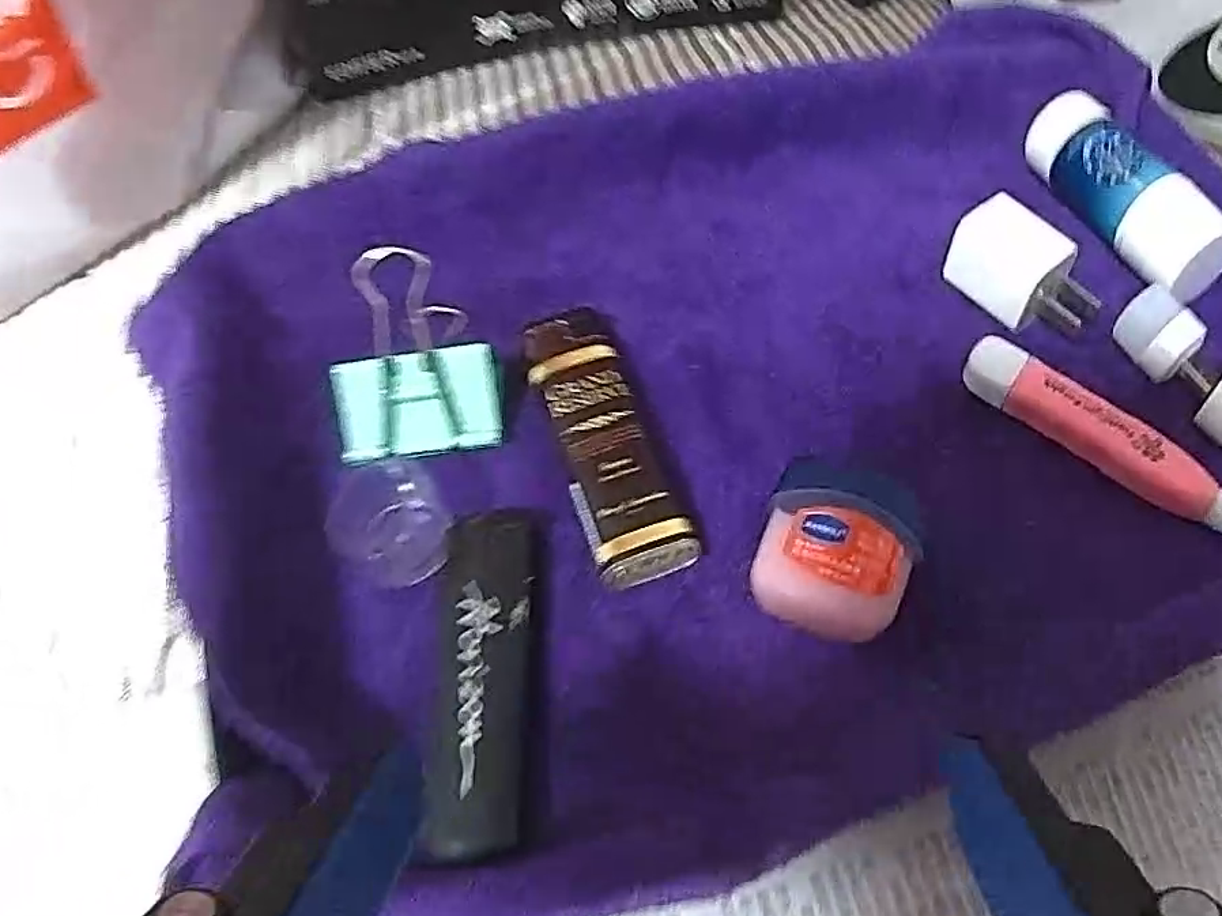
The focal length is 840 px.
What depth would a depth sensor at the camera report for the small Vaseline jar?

about 176 millimetres

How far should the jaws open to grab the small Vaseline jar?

about 33 millimetres

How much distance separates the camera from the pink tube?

about 208 millimetres

